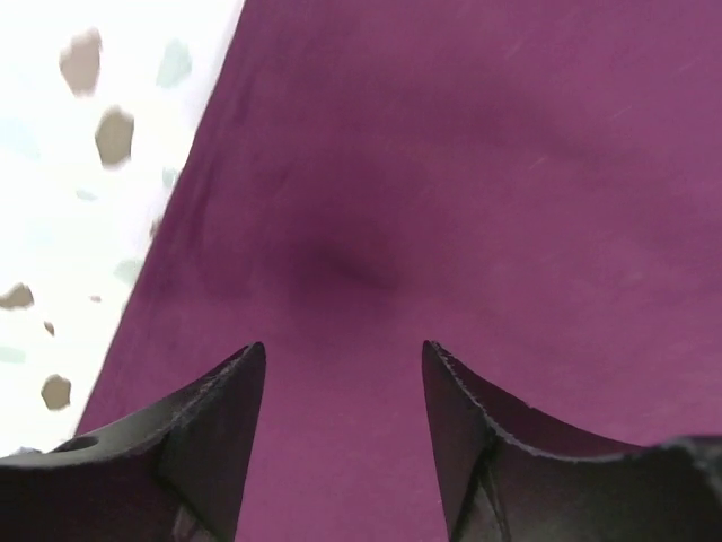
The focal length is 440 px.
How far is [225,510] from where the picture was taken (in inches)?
4.01

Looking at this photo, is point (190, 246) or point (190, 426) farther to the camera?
point (190, 246)

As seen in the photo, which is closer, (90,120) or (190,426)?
(190,426)

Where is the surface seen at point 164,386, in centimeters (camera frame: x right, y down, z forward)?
(-8.9, 4.9, 19.0)

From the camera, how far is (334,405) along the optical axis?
198 millimetres

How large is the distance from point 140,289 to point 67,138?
2.30 inches

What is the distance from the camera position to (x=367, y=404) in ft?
0.651

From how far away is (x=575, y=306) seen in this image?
7.09 inches

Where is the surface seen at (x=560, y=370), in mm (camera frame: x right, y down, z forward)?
(85, 43, 194)

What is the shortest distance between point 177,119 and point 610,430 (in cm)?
23.0

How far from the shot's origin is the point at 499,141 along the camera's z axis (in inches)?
5.94

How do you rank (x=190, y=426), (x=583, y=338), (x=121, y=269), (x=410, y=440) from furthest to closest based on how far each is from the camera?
1. (x=410, y=440)
2. (x=583, y=338)
3. (x=121, y=269)
4. (x=190, y=426)

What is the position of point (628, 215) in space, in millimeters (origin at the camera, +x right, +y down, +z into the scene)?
(98, -22, 164)

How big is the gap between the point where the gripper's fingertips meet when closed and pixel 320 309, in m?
0.032

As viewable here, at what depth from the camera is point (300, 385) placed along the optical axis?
19.3 cm

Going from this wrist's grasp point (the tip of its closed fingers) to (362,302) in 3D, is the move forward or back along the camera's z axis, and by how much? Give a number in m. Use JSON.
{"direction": "forward", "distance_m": 0.028}

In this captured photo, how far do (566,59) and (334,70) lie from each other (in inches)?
2.95

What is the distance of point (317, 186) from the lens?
0.510ft

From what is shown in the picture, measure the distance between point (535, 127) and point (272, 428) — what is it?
167mm

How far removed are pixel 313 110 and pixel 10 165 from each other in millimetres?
105

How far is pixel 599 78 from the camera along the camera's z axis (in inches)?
5.63

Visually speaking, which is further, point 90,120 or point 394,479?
point 394,479

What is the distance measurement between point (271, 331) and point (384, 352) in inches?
1.88

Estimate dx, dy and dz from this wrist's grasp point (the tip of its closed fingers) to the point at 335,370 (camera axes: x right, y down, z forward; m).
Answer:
(-0.006, 0.017, 0.042)

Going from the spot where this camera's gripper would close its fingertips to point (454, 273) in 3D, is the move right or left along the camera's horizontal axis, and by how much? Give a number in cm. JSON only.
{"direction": "right", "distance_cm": 4.2}

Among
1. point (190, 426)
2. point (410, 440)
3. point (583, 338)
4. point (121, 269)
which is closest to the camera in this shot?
point (190, 426)

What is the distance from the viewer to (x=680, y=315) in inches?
7.24
